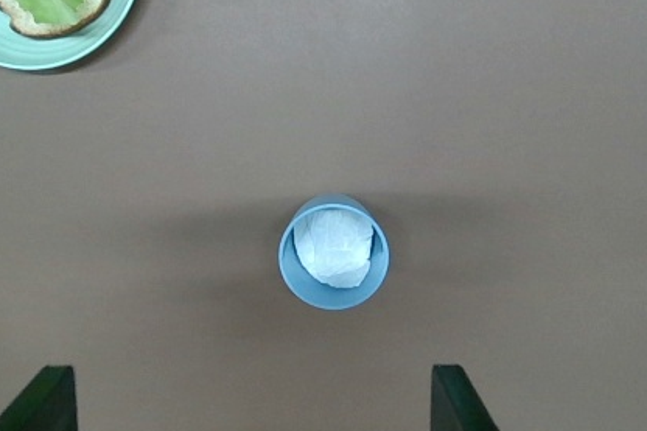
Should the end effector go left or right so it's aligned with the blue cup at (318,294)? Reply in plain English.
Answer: The side of the gripper that the blue cup at (318,294) is on is the right.
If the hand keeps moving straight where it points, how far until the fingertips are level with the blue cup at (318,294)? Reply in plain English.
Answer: The axial distance from the jaws to the blue cup at (318,294) is 30.0 centimetres.
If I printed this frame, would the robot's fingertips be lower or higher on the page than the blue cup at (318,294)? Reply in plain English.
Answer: In the frame, the robot's fingertips appear lower than the blue cup at (318,294).
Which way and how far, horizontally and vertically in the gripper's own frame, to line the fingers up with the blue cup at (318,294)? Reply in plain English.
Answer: To line the gripper up with the blue cup at (318,294) in its own frame, it should move 2.8 centimetres to the right and 7.7 centimetres down.
